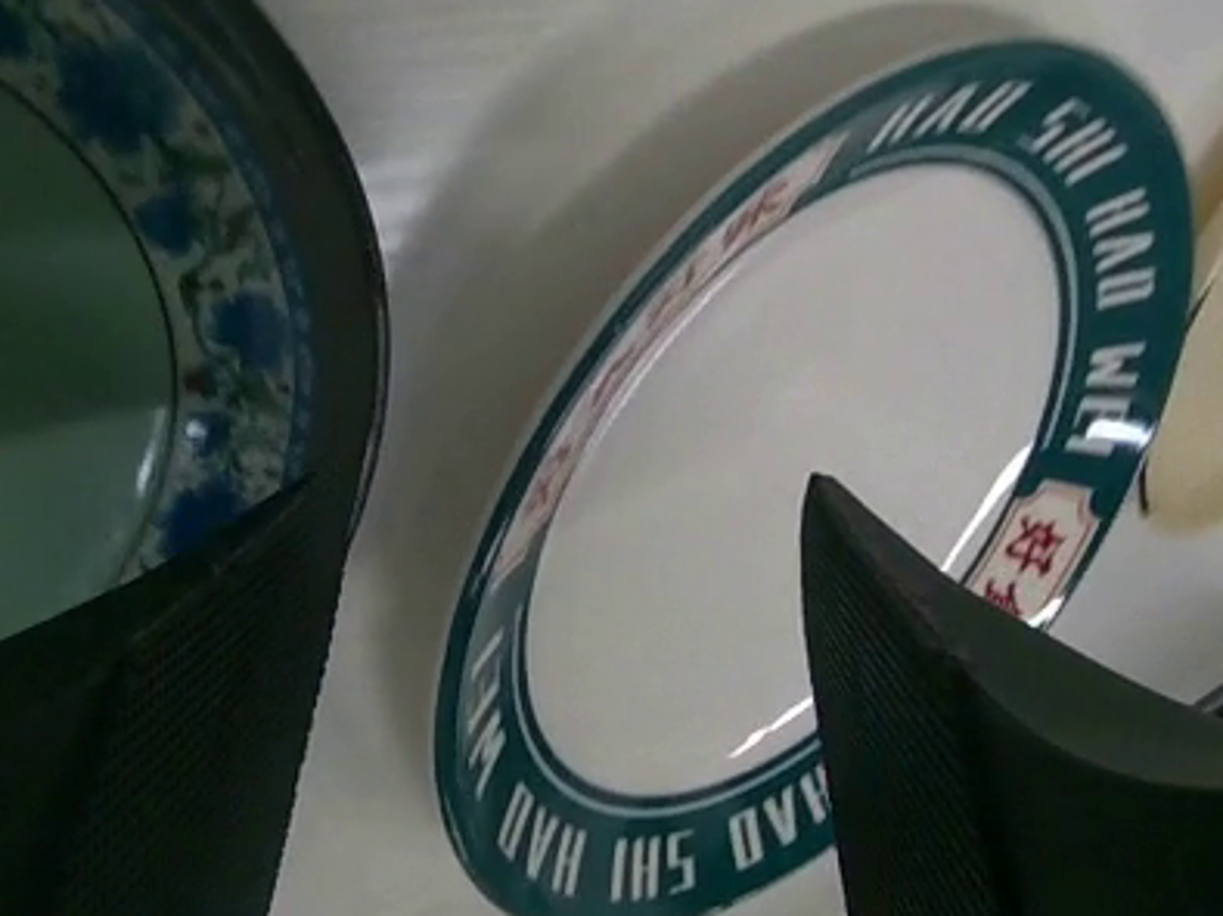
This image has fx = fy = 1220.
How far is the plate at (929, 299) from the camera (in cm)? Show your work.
True size ≈ 18.8 cm
Opposite edges: (451, 840), (1166, 124)
Size in pixels = √((1166 - 451)² + (840 - 124)²) = 1012 px
Distance from the camera = focal length × true size / size in pixels = 1220 × 18.8 / 1012 = 22.7 cm
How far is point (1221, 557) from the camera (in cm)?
44.6
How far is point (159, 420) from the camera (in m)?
0.155
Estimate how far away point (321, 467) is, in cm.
16.1
